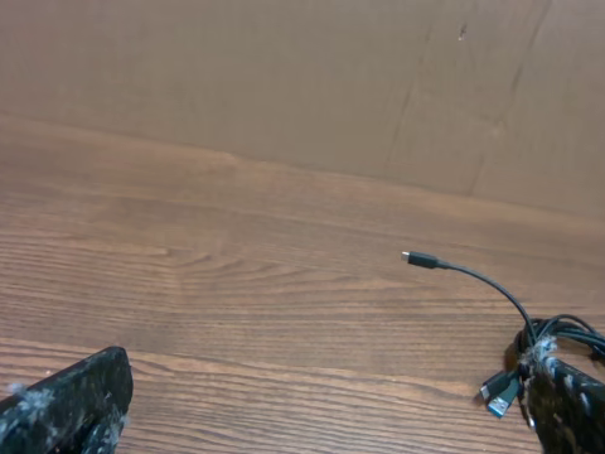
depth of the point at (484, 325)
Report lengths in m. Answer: roughly 0.368 m
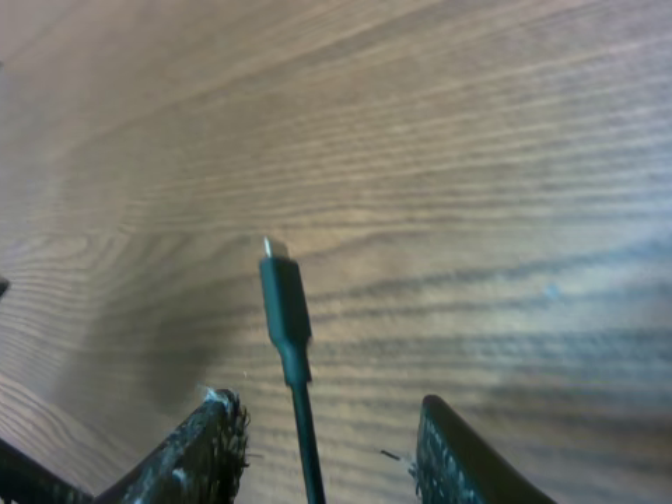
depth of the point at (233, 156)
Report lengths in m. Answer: roughly 0.243 m
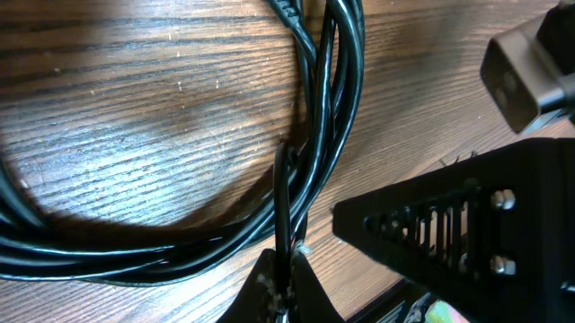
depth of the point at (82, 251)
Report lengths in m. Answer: roughly 0.098 m
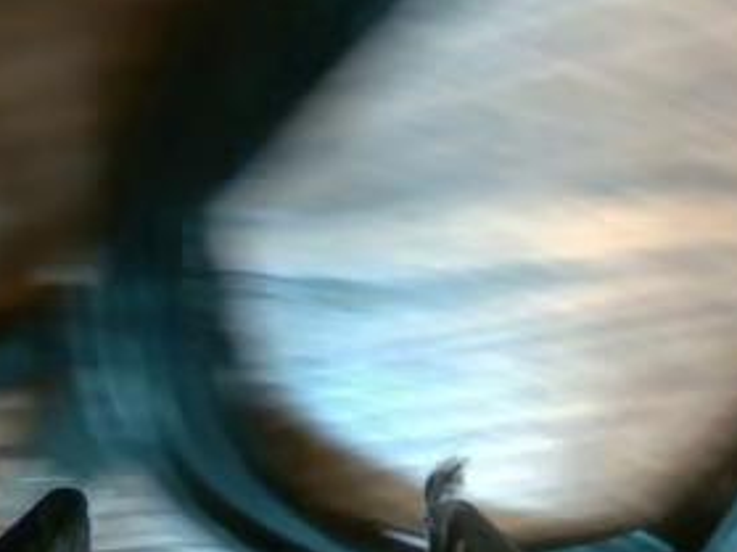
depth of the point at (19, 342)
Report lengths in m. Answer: roughly 0.122 m
